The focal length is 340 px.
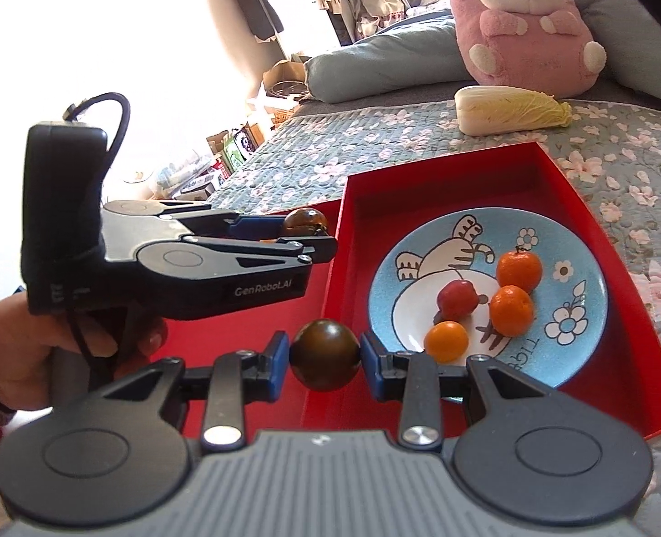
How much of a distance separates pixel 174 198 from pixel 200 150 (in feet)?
0.782

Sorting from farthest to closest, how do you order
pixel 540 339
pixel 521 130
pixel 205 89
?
pixel 205 89 > pixel 521 130 > pixel 540 339

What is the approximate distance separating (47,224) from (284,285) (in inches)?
4.25

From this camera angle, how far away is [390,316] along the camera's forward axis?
28.1 cm

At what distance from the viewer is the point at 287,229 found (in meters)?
0.236

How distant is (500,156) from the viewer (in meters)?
0.331

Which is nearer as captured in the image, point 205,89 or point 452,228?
point 452,228

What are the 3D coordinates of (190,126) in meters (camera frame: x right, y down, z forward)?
(-0.726, -0.737, 1.544)

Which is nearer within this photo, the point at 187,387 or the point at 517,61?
the point at 187,387

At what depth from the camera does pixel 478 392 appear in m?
0.073

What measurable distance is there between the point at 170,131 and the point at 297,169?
1.218 metres

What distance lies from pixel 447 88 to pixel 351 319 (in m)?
0.641

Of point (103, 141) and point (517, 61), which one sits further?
point (517, 61)

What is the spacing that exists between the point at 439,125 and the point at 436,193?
0.253m

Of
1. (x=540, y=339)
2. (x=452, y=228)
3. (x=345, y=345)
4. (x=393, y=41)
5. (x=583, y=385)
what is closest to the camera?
(x=345, y=345)

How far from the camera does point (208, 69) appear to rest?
1600mm

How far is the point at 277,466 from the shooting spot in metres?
0.050

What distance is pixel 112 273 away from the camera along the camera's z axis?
112mm

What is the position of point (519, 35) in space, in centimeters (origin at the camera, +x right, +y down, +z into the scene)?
(35.5, -42.7, 44.0)

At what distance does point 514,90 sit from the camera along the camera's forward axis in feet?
1.357

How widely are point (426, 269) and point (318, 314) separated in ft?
0.374

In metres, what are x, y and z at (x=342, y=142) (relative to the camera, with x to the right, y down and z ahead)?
(0.023, -0.245, 0.625)

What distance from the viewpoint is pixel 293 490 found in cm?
4.5
